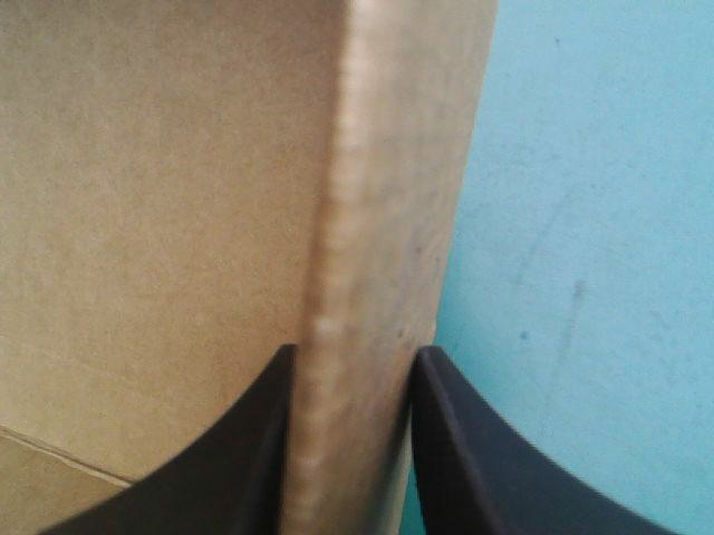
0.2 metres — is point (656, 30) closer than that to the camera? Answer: no
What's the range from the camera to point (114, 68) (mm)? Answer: Close to 178 millimetres.
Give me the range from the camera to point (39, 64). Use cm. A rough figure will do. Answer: The camera is 18 centimetres from point (39, 64).
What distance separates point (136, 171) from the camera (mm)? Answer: Somewhere near 181 millimetres.
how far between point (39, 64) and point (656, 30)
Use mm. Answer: Best guess: 299 millimetres.
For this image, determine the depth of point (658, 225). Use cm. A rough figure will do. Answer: Its depth is about 29 centimetres.
